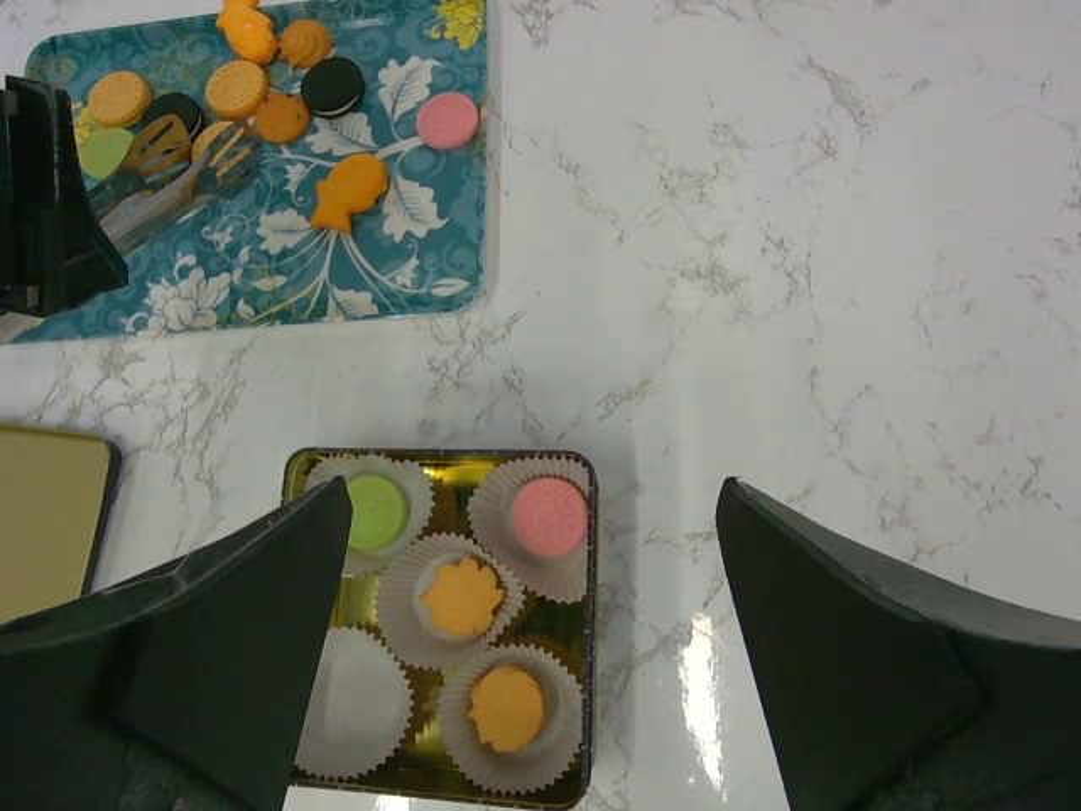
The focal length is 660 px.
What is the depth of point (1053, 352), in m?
0.373
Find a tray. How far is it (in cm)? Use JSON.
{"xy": [245, 262], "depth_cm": 45.8}
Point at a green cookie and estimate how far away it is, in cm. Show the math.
Location: (380, 507)
Edges: (378, 477), (378, 548)
Span in pixels = 548 - 477 = 71 px
Real span ≈ 4.1 cm
Depth = focal length * real span / span in pixels = 660 * 4.1 / 71 = 38.1 cm
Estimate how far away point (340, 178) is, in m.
0.445
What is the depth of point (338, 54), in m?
0.495
